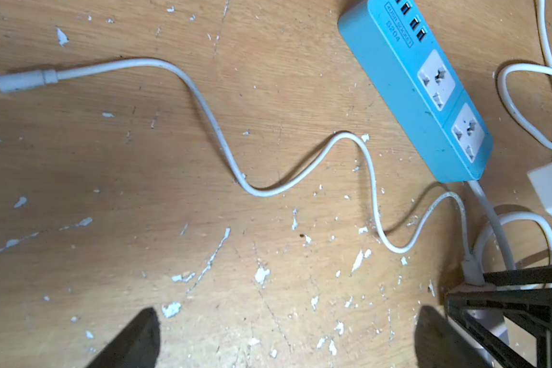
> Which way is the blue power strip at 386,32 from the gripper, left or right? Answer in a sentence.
Pretty sure it's right.
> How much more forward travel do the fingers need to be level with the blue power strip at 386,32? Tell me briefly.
About 16.6 cm.
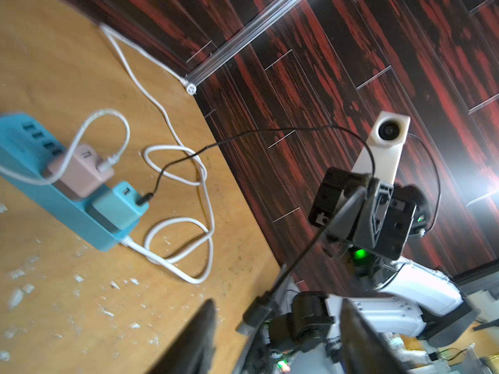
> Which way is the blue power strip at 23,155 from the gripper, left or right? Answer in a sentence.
Pretty sure it's left.
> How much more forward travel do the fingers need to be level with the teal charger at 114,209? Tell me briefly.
About 13.4 cm.
